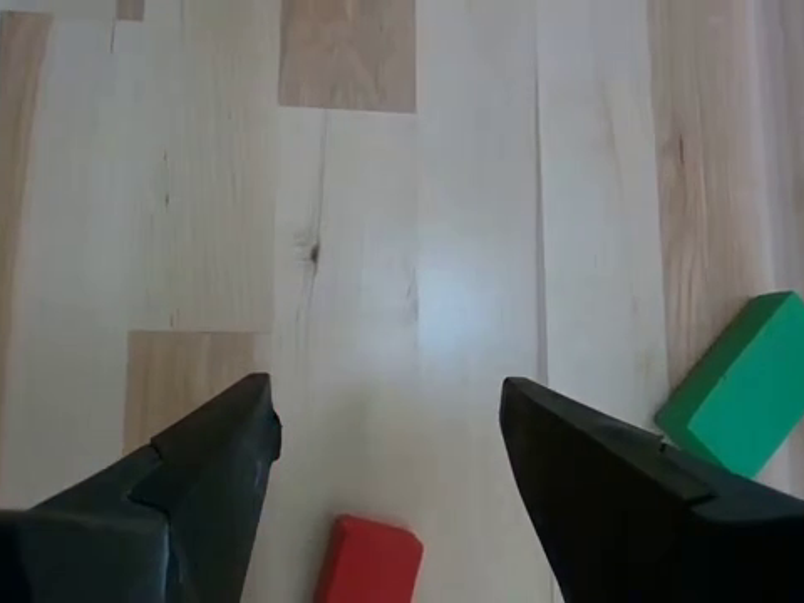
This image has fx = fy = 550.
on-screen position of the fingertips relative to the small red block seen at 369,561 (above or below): above
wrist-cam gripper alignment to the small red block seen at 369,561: left 0.00 m / down 0.06 m
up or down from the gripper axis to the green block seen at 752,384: down
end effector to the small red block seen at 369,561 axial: 0.02 m
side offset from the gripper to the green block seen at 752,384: right 0.12 m
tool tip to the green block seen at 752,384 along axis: 0.05 m
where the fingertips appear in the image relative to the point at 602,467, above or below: above
